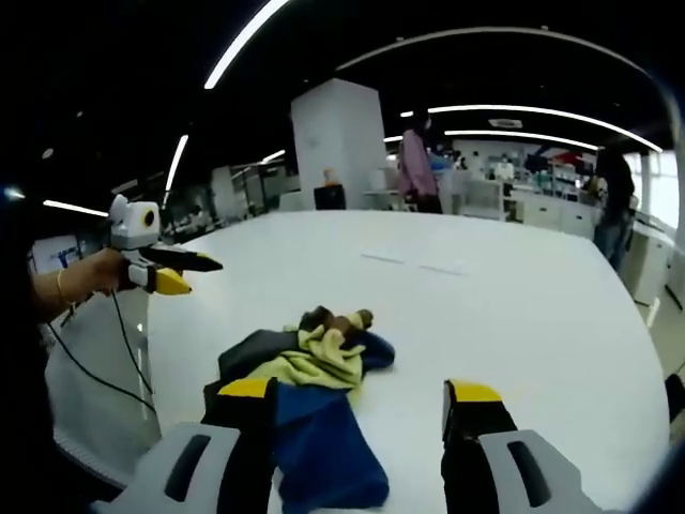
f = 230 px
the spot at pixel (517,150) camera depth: 3.60 m
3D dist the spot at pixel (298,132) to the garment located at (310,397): 3.79 m
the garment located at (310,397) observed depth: 0.19 m
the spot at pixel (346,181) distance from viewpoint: 2.81 m
